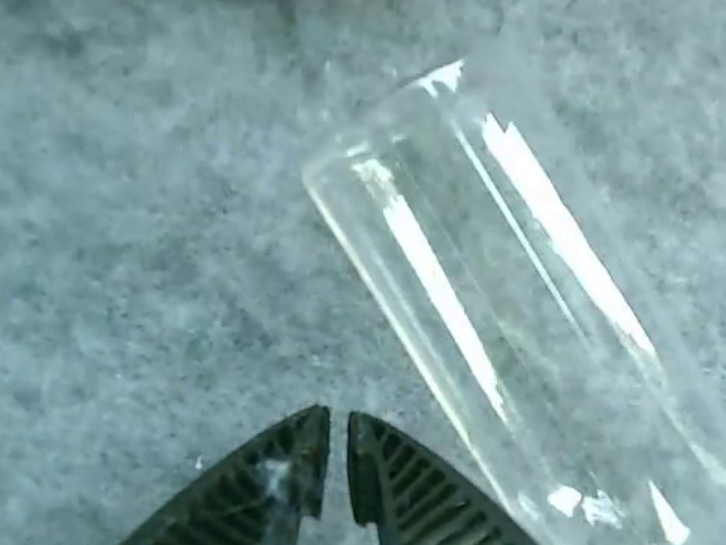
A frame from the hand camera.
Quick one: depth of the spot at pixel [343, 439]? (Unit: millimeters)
130 millimeters.
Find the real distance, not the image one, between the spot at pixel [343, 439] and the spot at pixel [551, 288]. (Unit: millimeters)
53 millimeters.
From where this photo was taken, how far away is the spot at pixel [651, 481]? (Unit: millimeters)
140 millimeters.
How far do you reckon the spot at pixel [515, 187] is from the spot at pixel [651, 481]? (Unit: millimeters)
69 millimeters.
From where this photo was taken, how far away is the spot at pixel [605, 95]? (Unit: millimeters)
145 millimeters.
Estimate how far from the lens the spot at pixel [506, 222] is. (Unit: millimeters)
139 millimeters.
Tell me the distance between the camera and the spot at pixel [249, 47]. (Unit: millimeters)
132 millimeters.
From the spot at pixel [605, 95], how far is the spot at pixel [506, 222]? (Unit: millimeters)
36 millimeters.
